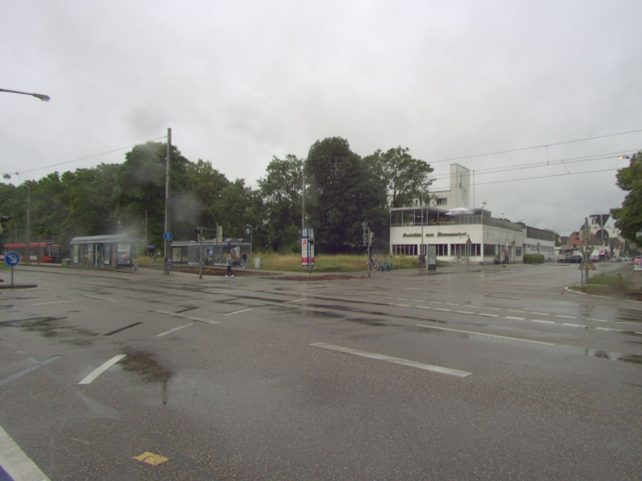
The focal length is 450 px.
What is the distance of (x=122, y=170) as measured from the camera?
230 ft

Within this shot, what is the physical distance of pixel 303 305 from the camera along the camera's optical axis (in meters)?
14.2

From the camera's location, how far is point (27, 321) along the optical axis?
33.0 ft

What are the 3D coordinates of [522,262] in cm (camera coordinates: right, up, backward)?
(3165, -337, -6945)

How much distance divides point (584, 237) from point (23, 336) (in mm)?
24068

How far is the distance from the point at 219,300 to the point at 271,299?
1732mm

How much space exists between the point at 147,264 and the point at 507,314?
56.9 metres

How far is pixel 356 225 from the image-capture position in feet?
203

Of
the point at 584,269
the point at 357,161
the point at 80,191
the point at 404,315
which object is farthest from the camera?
the point at 80,191

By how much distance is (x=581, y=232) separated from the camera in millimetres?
22985

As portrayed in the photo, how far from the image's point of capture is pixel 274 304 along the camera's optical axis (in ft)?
46.6

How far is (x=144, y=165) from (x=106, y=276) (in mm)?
36906

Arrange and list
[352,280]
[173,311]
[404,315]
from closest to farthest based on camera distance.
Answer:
[404,315] → [173,311] → [352,280]

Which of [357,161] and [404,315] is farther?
[357,161]

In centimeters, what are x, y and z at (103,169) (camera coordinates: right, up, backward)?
(-3817, 1220, -8192)

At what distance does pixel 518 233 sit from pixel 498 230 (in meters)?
11.1

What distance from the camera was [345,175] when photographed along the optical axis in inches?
2491

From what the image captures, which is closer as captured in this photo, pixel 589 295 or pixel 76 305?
pixel 76 305

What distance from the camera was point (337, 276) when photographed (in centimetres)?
3346

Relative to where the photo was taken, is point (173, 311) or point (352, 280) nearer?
point (173, 311)

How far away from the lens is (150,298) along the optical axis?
1623cm

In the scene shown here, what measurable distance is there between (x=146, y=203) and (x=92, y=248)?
30.7m

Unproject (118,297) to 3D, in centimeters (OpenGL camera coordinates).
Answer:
(-710, -196, -1627)
